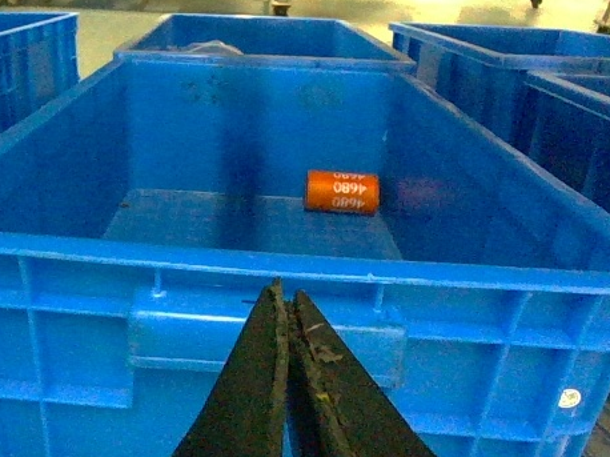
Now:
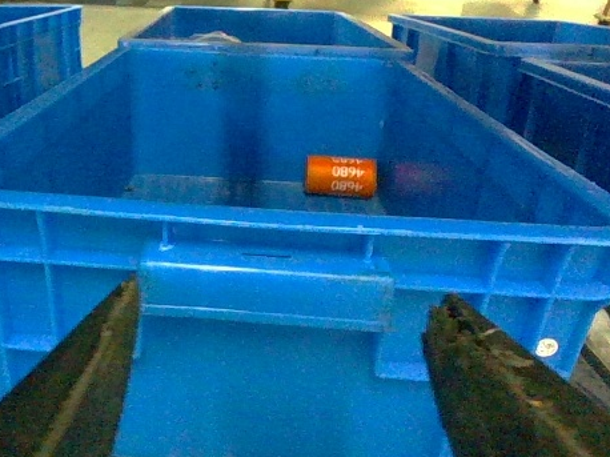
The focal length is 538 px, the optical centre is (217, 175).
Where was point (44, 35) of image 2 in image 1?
[39, 44]
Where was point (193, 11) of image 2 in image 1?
[191, 18]
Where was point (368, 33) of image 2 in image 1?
[369, 44]
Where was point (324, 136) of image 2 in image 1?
[325, 151]
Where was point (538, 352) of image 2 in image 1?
[560, 402]
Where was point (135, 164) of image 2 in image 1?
[130, 179]
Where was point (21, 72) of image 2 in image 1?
[15, 82]
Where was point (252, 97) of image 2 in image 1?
[251, 111]
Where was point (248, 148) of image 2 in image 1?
[247, 163]
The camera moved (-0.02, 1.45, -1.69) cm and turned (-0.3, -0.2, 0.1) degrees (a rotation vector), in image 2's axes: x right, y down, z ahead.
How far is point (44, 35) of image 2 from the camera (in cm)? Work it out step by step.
In image 1: (39, 44)
Lens distortion: small
With the camera's turn undone = (39, 44) rotated by (0.3, 0.2, -0.1) degrees = (41, 41)
Disparity in y = 41 - 35 = 6 px, too small to triangulate
Estimated depth ≈ 86.1 cm
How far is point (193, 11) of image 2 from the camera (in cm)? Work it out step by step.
In image 1: (191, 18)
Lens distortion: small
With the camera's turn undone = (191, 18) rotated by (0.3, 0.2, -0.1) degrees = (193, 15)
Disparity in y = 15 - 11 = 4 px, too small to triangulate
Estimated depth ≈ 104.0 cm
